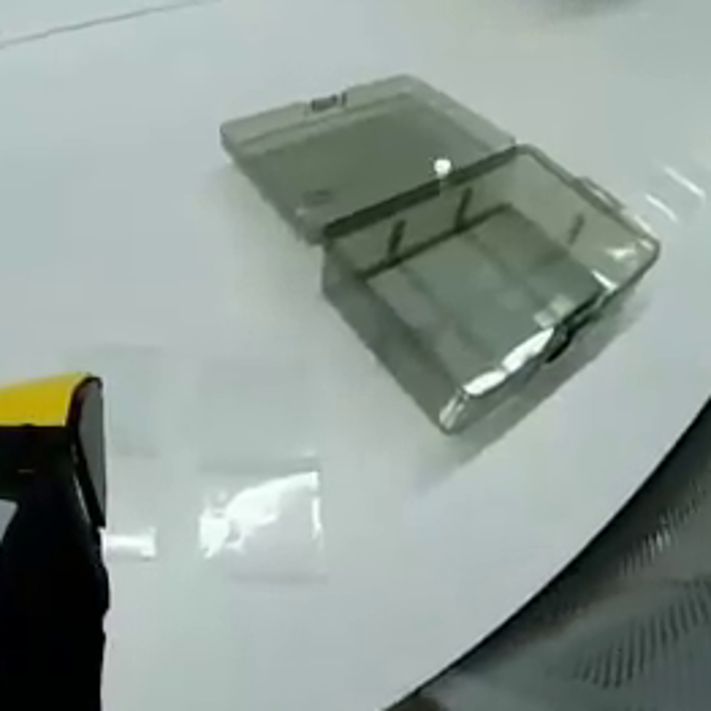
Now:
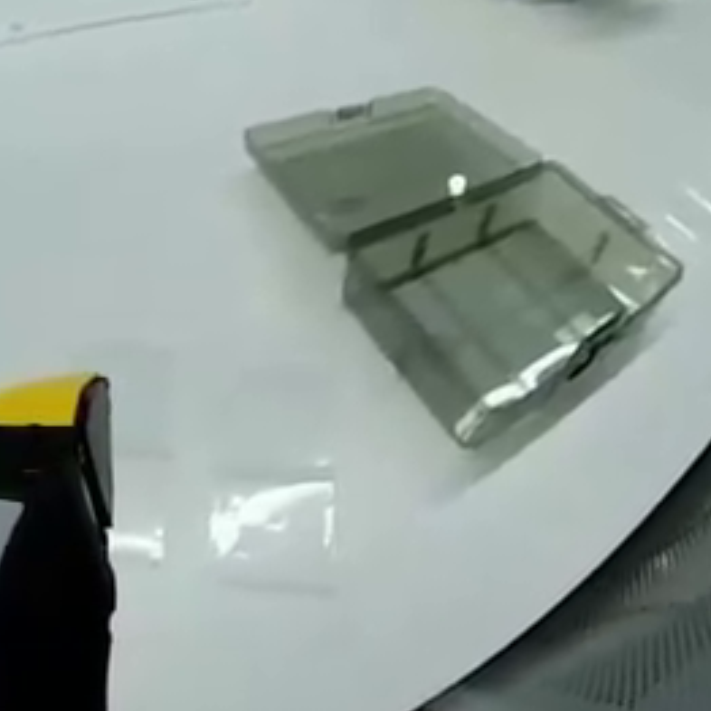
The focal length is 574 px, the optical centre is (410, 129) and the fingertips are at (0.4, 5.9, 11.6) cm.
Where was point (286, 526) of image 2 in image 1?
[274, 519]
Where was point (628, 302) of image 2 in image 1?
[607, 283]
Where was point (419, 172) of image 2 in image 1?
[392, 161]
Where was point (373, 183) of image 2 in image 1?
[347, 173]
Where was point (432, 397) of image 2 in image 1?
[412, 384]
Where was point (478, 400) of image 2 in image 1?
[460, 387]
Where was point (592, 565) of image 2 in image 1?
[577, 549]
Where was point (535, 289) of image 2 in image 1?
[512, 271]
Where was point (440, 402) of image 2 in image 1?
[420, 389]
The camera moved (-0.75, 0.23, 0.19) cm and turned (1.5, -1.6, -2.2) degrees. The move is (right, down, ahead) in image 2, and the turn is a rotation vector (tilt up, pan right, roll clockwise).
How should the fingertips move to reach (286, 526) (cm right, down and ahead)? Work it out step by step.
Match in image 1: (274, 519)
Lens distortion: too large to triangulate
Depth ~ 18.9 cm
Right of the camera ~ -5.1 cm
Down from the camera ~ 16.2 cm
Offset = (right, down, depth) - fingertips = (-5.1, 16.2, 18.9) - (0.4, 5.9, 11.6) = (-5.5, 10.3, 7.3) cm
Would the fingertips close on that exact spot? no
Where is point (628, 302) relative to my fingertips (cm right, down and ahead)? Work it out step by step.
Match in image 1: (607, 283)
Lens distortion: too large to triangulate
Depth ~ 32.5 cm
Right of the camera ~ 13.4 cm
Down from the camera ~ 10.7 cm
Offset = (right, down, depth) - fingertips = (13.4, 10.7, 32.5) - (0.4, 5.9, 11.6) = (13.0, 4.8, 20.9) cm
Would the fingertips close on that exact spot? no
